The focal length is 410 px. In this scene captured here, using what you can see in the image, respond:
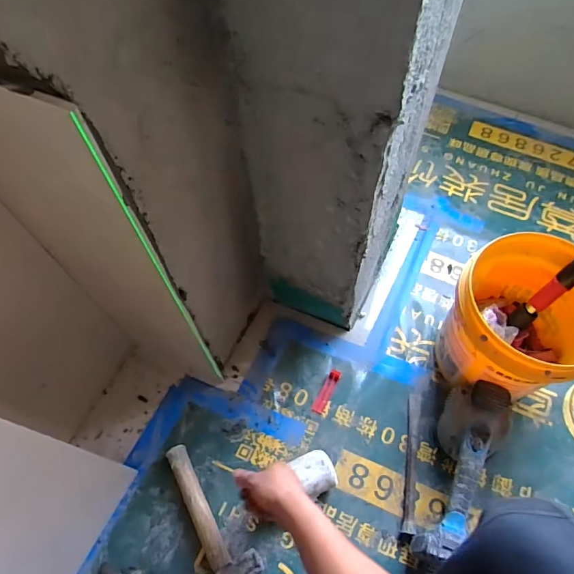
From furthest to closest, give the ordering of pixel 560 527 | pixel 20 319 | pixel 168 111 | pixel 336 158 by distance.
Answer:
pixel 20 319 → pixel 336 158 → pixel 168 111 → pixel 560 527

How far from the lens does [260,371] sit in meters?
0.800

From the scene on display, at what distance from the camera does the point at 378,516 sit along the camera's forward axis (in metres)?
0.652

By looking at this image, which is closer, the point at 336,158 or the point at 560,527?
the point at 560,527

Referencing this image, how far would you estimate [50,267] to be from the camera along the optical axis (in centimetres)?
60.0

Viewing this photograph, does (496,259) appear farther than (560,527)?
Yes

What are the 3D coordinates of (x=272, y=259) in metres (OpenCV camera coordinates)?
(-0.021, -0.044, 0.753)

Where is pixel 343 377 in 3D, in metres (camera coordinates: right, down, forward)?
(0.115, 0.182, 0.796)

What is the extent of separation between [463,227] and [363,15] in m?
0.688

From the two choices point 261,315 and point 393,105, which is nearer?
point 393,105

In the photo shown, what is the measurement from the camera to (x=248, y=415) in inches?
29.72

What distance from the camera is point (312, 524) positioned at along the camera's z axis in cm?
45.1

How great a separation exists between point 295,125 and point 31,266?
0.379m

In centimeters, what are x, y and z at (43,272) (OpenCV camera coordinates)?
(-32.0, -1.4, 59.0)

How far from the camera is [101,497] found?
2.167ft

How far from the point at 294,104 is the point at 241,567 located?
0.638 metres

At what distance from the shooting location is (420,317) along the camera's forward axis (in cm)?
84.5

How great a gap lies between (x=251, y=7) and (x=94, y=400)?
669 millimetres

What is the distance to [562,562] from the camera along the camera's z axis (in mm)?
273

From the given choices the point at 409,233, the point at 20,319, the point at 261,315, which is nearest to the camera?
the point at 20,319

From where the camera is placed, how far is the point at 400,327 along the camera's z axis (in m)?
0.837

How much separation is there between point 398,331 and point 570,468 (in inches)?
15.71

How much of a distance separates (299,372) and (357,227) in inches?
13.28
